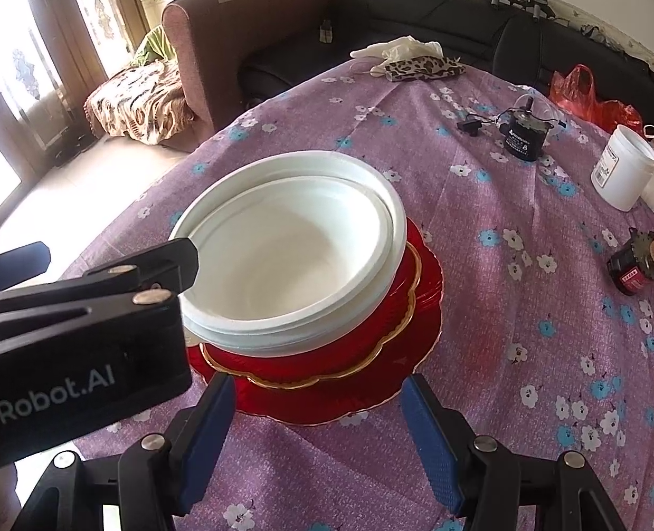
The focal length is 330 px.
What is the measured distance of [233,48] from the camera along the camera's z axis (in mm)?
1132

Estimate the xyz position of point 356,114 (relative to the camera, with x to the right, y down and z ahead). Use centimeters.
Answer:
(4.4, -22.2, 43.8)

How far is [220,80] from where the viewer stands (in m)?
1.205

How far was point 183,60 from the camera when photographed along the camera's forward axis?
3.533ft

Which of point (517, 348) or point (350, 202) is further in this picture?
point (517, 348)

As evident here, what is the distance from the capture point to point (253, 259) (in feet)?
0.739

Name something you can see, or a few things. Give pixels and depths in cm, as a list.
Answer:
- bowls (291,257): 22.6 cm
- red plates (365,351): 17.2 cm

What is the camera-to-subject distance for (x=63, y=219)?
154.7 centimetres

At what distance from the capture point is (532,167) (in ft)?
1.211

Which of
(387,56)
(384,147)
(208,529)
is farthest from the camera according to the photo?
(387,56)

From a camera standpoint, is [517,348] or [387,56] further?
[387,56]

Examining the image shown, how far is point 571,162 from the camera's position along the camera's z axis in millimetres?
381

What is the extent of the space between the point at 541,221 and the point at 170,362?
38.2cm

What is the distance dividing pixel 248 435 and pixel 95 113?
2.624 m

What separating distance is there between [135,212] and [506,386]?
43.5cm

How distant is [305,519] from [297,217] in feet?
0.708

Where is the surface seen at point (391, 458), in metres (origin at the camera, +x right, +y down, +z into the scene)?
(0.048, 0.136, 0.198)

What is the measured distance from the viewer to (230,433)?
20.7cm
